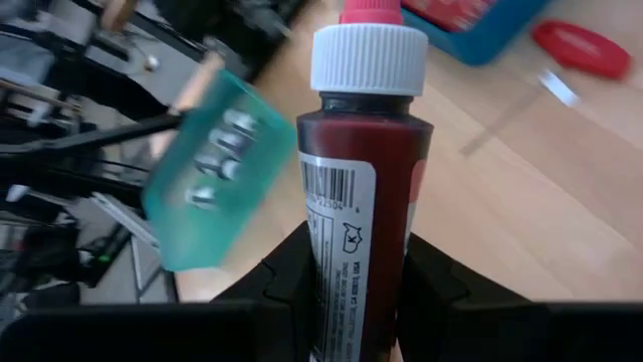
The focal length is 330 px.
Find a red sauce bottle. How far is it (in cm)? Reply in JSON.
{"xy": [365, 140], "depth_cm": 6.7}
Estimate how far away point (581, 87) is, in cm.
24.4
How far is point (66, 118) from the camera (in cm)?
264.0
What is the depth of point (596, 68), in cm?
23.4
